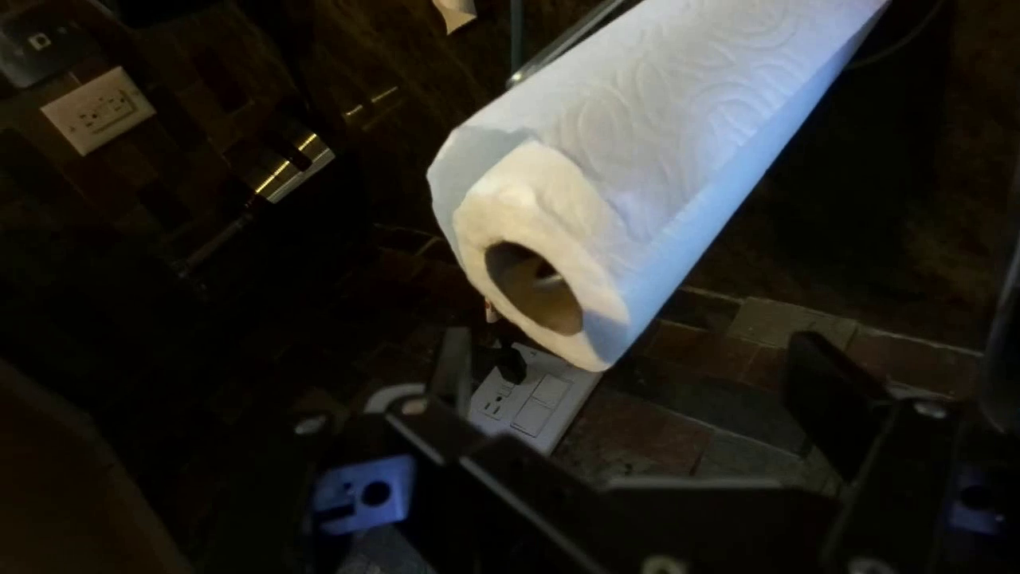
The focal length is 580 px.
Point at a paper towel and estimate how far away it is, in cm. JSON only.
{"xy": [593, 178], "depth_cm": 15.8}
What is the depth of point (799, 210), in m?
0.476
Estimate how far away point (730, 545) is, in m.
0.083
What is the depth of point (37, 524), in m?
0.531
